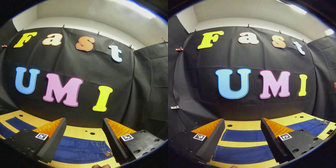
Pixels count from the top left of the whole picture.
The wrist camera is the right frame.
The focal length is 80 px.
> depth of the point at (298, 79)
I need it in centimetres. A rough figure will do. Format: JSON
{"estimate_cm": 79}
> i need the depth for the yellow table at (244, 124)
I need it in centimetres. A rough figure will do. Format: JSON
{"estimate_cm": 67}
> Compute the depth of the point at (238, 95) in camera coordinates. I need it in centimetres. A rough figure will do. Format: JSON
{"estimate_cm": 68}
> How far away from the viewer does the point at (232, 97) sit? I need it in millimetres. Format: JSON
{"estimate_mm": 668}
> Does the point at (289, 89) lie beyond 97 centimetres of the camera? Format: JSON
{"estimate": false}
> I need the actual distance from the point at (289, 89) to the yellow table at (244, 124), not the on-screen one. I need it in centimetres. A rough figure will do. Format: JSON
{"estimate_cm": 65}
